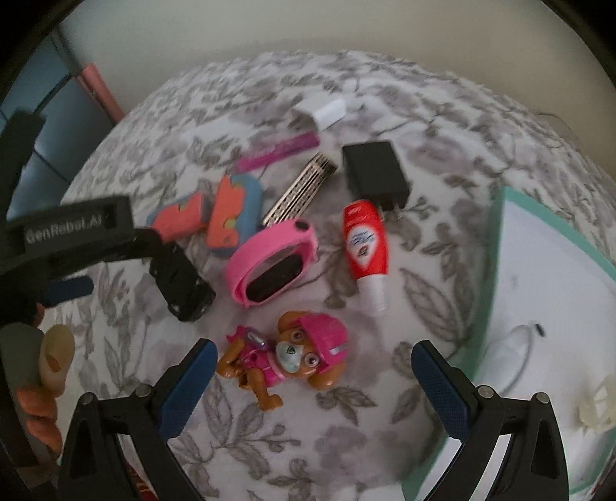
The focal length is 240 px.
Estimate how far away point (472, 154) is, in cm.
17.8
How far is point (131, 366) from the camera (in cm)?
15.9
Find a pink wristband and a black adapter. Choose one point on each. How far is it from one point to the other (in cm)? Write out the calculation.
Pink wristband: pixel (287, 261), depth ≈ 16.1 cm
Black adapter: pixel (375, 176), depth ≈ 15.4 cm
Difference in the image plane ≈ 8.6 cm
Depth difference = 16.1 − 15.4 = 0.7 cm
Total distance = √(difference in the image plane² + depth difference²) = √(8.6² + 0.7²) = 8.6 cm
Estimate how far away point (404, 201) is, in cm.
16.2
